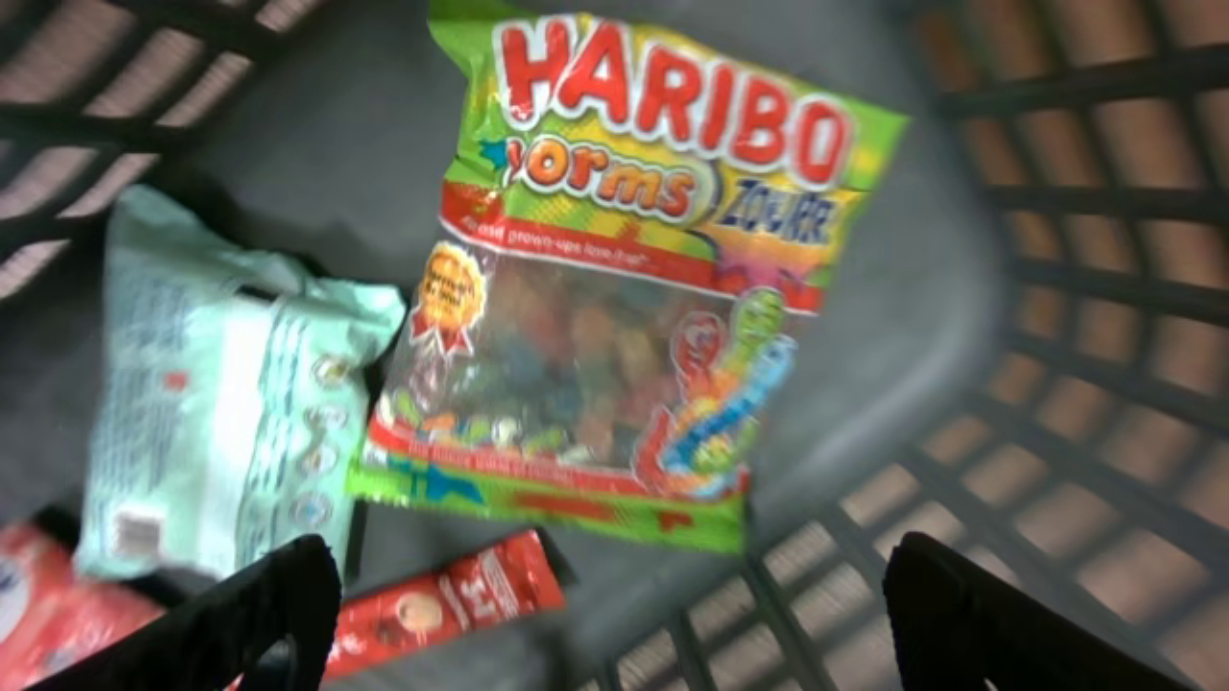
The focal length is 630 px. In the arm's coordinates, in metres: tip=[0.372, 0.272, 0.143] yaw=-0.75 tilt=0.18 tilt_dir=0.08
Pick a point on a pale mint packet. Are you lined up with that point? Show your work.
Pale mint packet: at (240, 344)
Going straight down, the gripper lands at: (575, 353)
Error right in the image: about -0.093 m
Error up in the image: about 0.008 m
Image right, in the arm's axes = (cos(yaw), sin(yaw)) = (cos(-0.75), sin(-0.75)) = (0.732, -0.682)
Image up, in the arm's axes = (-sin(yaw), cos(yaw)) = (0.682, 0.732)
Move = error right * image right + error up * image up = -0.093 * (0.732, -0.682) + 0.008 * (0.682, 0.732) = (-0.063, 0.069) m
Goal = tip + move = (0.372, 0.272) + (-0.063, 0.069) = (0.309, 0.341) m
Length of the move = sqrt((-0.063)^2 + 0.069^2) = 0.093 m
Lined up (within 0.02 m)? 0.093 >= 0.02, so no
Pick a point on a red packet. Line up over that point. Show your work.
Red packet: at (496, 586)
Going straight down, the gripper lands at: (575, 353)
Error right in the image: about -0.031 m
Error up in the image: about -0.100 m
Image right, in the arm's axes = (cos(yaw), sin(yaw)) = (cos(-0.75), sin(-0.75)) = (0.732, -0.682)
Image up, in the arm's axes = (-sin(yaw), cos(yaw)) = (0.682, 0.732)
Move = error right * image right + error up * image up = -0.031 * (0.732, -0.682) + (-0.100) * (0.682, 0.732) = (-0.091, -0.052) m
Goal = tip + move = (0.372, 0.272) + (-0.091, -0.052) = (0.281, 0.220) m
Length of the move = sqrt((-0.091)^2 + (-0.052)^2) = 0.105 m
Already lined up (within 0.02 m)? 0.105 >= 0.02, so no
